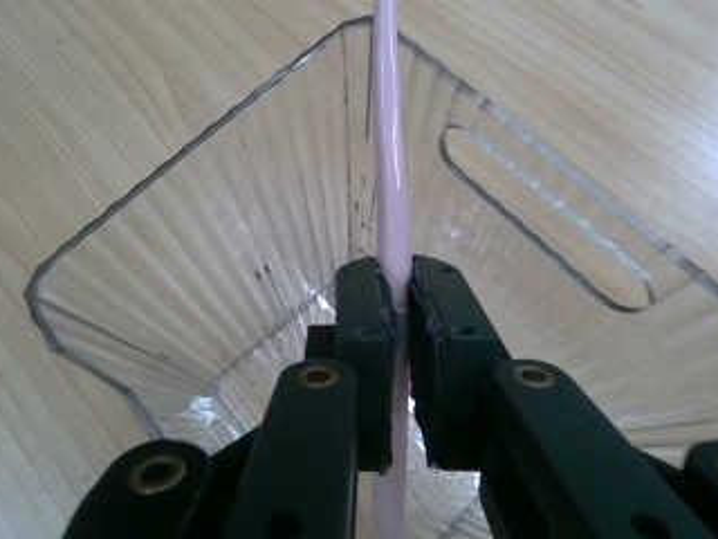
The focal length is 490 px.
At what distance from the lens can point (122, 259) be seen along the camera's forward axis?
103 mm

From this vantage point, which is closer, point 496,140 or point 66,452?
point 66,452

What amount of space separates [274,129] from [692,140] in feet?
0.715

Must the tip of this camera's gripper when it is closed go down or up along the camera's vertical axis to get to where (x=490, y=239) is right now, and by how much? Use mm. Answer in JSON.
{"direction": "up", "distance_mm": 20}

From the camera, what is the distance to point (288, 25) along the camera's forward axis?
0.260 metres

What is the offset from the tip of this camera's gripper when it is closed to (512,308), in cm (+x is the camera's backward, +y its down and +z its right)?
(-8.8, 1.0, 5.6)

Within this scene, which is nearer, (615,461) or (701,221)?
(615,461)

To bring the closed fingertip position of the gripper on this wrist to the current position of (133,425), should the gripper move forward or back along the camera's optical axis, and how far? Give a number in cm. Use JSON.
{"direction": "forward", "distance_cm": 6.8}

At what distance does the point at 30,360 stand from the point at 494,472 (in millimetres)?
190

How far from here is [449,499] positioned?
0.561 ft

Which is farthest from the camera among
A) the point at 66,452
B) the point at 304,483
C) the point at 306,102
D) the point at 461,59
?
the point at 461,59

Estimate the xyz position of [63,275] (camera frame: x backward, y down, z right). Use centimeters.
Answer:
(-9.3, 0.1, -5.7)

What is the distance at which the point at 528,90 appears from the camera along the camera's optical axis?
0.244m

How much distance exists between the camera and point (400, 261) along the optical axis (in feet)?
0.304

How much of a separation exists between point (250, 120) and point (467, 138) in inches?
6.01

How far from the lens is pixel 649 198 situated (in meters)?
0.221

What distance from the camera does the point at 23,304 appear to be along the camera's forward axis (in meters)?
0.198

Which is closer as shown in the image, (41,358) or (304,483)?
(304,483)

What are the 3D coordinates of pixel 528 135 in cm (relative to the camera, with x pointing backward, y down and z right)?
(-23.3, -6.4, 8.1)

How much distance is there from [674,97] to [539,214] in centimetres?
10.2

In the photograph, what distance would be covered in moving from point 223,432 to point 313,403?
5.14 inches

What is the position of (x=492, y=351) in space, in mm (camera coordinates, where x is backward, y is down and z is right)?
(-76, 13, 21)

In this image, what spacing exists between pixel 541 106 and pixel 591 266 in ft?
0.281

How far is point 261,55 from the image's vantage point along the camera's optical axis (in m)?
0.251

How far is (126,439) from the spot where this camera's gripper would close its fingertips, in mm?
127

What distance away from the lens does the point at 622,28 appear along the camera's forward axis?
0.261 meters

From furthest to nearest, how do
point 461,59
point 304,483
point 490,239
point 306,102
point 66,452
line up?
1. point 461,59
2. point 490,239
3. point 66,452
4. point 306,102
5. point 304,483
